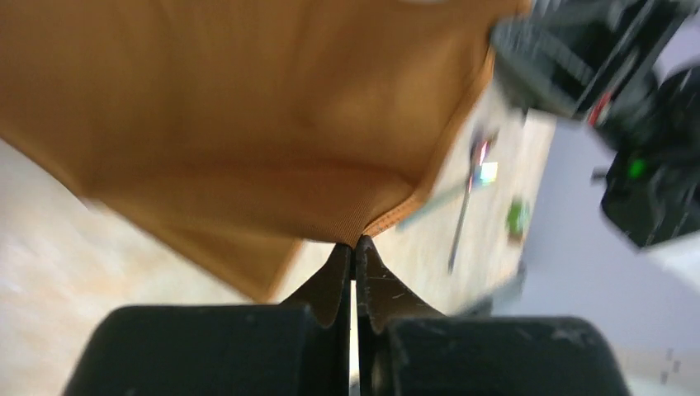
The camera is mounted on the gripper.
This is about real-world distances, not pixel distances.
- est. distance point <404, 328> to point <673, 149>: 36.4cm
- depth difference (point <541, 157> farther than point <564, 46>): 49.0cm
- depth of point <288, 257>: 28.5cm
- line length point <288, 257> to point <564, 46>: 24.4cm
